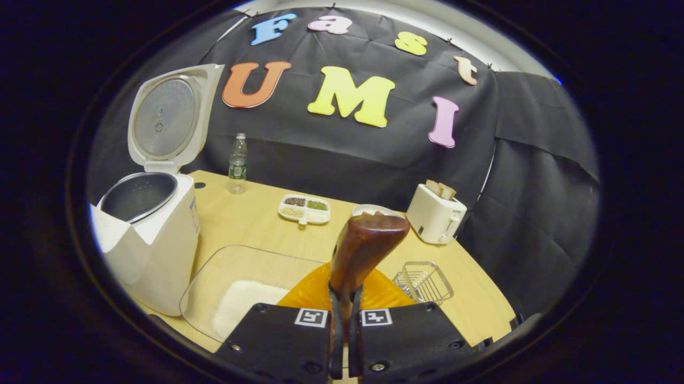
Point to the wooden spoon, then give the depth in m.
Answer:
(366,242), 0.072 m

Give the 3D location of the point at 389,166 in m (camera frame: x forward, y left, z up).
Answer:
(0.740, -0.206, 0.151)

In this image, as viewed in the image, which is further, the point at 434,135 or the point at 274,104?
the point at 434,135

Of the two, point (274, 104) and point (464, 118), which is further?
point (464, 118)

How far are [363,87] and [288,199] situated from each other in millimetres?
633

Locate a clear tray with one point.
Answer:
(213, 272)

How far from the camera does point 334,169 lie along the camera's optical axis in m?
0.718

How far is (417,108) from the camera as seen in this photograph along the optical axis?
667 mm

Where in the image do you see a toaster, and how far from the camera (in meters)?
(435,216), 0.458 meters

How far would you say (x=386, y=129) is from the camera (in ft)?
2.267

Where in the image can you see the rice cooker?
(152, 250)

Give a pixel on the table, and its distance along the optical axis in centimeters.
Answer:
[257, 224], 39.4 centimeters

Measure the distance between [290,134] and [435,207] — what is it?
627 millimetres

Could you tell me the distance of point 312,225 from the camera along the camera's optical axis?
1.494 feet

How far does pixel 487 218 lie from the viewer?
738mm

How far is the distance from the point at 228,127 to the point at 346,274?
0.838m

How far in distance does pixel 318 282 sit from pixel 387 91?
84.3 centimetres

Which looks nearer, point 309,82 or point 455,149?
point 309,82

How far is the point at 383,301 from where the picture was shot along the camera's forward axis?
3.18 inches

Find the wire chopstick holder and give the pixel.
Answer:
[424, 280]

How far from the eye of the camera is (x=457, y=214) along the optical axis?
436 mm

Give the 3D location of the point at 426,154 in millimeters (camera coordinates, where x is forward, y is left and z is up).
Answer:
(740, -401, 224)

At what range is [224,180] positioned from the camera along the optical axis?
0.589 m
